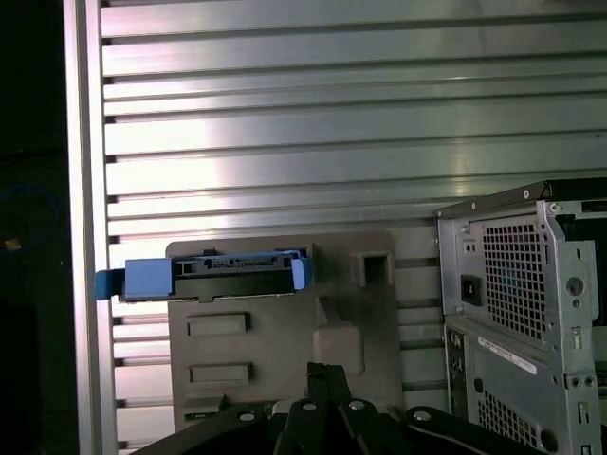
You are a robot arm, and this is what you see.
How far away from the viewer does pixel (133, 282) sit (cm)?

20.5 centimetres

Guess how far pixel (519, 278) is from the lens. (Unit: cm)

25.3 centimetres

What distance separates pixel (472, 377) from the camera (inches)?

11.7 inches

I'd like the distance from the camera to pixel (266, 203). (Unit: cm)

36.8 centimetres

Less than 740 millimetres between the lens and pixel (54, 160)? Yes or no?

no

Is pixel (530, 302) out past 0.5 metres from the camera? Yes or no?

no

